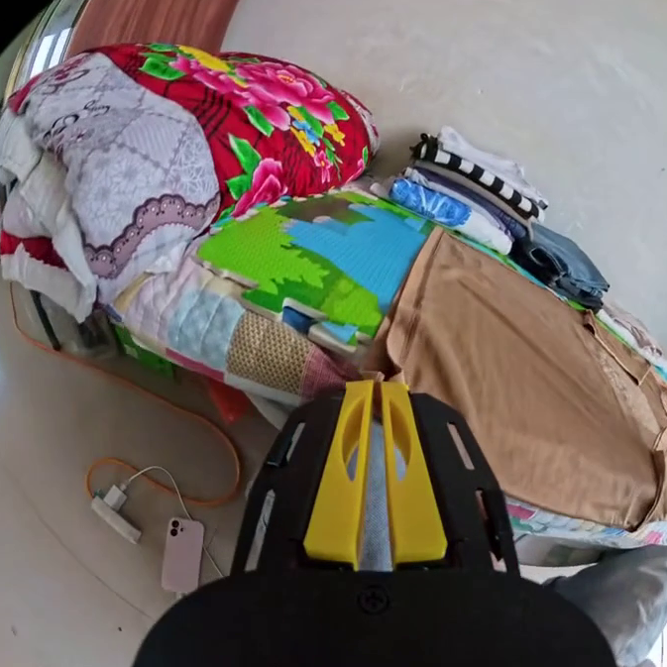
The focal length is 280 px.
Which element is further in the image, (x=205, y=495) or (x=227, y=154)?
(x=205, y=495)

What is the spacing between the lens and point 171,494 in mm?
691

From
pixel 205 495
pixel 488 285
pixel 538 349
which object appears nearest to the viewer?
pixel 538 349

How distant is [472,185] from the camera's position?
29.63 inches

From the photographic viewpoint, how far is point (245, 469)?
80.4cm

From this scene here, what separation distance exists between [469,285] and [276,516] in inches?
20.91

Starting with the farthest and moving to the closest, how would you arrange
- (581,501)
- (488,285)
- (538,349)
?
(488,285) → (538,349) → (581,501)

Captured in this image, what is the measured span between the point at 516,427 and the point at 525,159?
3.907ft

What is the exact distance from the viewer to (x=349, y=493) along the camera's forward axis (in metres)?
0.069

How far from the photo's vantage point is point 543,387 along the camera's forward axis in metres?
0.321

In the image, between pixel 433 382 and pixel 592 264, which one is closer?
pixel 433 382

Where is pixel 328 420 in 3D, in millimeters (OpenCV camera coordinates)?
(-2, 31, 97)

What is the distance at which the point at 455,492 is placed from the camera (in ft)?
0.207

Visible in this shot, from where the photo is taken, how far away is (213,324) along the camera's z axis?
0.315 meters

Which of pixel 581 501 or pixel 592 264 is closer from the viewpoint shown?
pixel 581 501

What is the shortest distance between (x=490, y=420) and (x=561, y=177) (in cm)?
123.6

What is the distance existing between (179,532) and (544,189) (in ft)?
5.928

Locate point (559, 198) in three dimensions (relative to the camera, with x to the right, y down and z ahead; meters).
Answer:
(0.930, -0.636, 0.891)

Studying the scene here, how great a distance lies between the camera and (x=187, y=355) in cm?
32.1

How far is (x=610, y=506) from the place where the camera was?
0.736 feet

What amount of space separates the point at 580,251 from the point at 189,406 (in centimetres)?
163.5

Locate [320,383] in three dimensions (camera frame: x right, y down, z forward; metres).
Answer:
(-0.014, 0.051, 0.293)

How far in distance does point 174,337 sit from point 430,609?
0.359 metres
